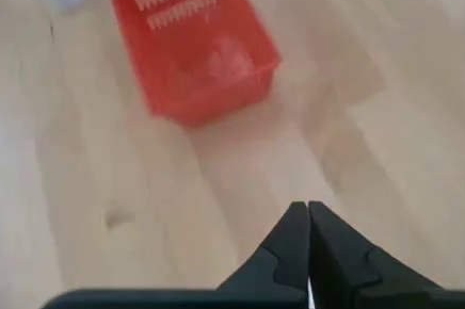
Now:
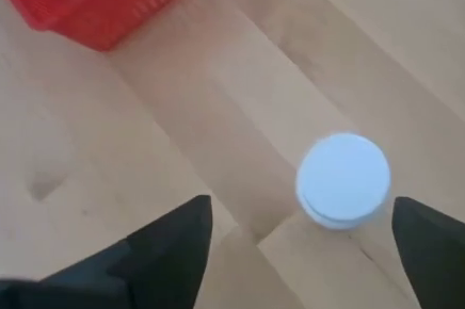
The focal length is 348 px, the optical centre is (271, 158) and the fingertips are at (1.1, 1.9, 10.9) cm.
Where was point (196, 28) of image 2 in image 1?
[258, 128]
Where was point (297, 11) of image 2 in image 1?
[337, 138]
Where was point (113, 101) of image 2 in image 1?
[184, 169]
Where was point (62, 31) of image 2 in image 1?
[170, 119]
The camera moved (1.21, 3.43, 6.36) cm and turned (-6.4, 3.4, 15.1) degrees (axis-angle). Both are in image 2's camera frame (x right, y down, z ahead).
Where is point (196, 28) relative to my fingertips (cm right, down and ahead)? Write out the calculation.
Same point in image 1: (258, 128)
Lens distortion: small
With the camera's turn undone = (258, 128) rotated by (6.4, -3.4, -15.1) degrees = (224, 96)
Parallax in y = 96 − 28 = 68 px
Pixels from centre = 96 − 158 = -62 px
Depth = (focal length × move down − pixels from centre × move ahead) ÷ parallax = (348 × 3.43 − (-62) × 6.36) ÷ 68 = (1193.64 − (-394.32)) ÷ 68 = 1587.96 ÷ 68 = 23.4 cm
Right of the camera = (x − centre x) × depth ÷ focal length = (196 − 271) × 23.4 ÷ 348 = -5.0 cm
Down from the camera = (y − centre y) × depth ÷ focal length = (28 − 158) × 23.4 ÷ 348 = -8.7 cm
Offset = (right, down, depth) − fingertips = (-5.0, -8.7, 23.4) − (1.1, 1.9, 10.9) = (-6.1, -10.6, 12.5) cm
Between the fingers? no
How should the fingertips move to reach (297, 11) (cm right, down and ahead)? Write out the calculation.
Same point in image 1: (337, 138)
Lens distortion: small
With the camera's turn undone = (337, 138) rotated by (6.4, -3.4, -15.1) degrees = (304, 85)
Parallax in y = 85 − 11 = 74 px
Pixels from centre = 85 − 158 = -73 px
Depth = (focal length × move down − pixels from centre × move ahead) ÷ parallax = (348 × 3.43 − (-73) × 6.36) ÷ 74 = (1193.64 − (-464.28)) ÷ 74 = 1657.92 ÷ 74 = 22.4 cm
Right of the camera = (x − centre x) × depth ÷ focal length = (297 − 271) × 22.4 ÷ 348 = 1.7 cm
Down from the camera = (y − centre y) × depth ÷ focal length = (11 − 158) × 22.4 ÷ 348 = -9.5 cm
Offset = (right, down, depth) − fingertips = (1.7, -9.5, 22.4) − (1.1, 1.9, 10.9) = (0.6, -11.4, 11.5) cm
Between the fingers? no
